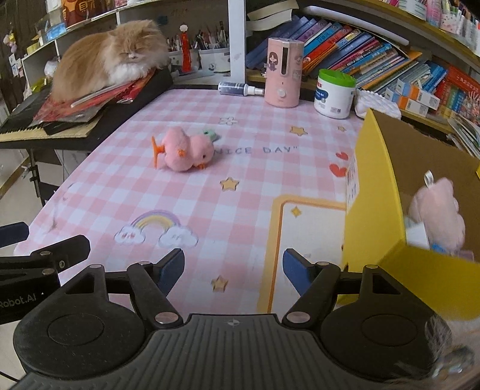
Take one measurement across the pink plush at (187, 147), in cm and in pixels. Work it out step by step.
True span ≈ 8.4 cm
Endpoints: (153, 151), (212, 145)
Span in the image = sqrt((212 - 153)^2 + (151 - 145)^2) = 59 px
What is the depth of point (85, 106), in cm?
41.3
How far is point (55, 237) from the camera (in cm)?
24.1
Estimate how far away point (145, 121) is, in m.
0.450
